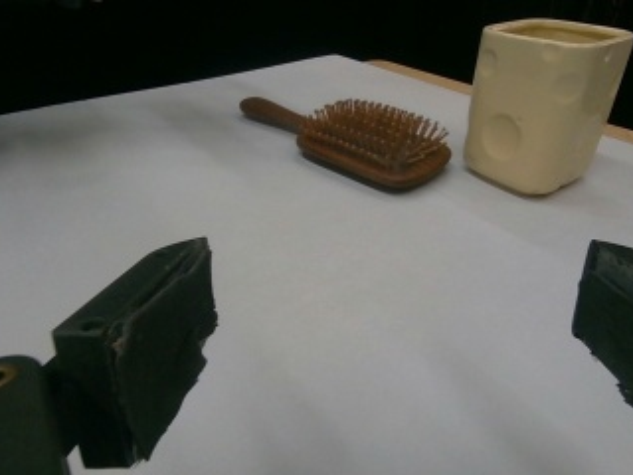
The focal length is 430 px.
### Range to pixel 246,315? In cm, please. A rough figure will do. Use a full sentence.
The depth at pixel 246,315 is 23 cm.

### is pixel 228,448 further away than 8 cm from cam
Yes.

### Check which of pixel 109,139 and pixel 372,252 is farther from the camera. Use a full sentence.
When pixel 109,139 and pixel 372,252 are compared by camera distance, the farther is pixel 109,139.

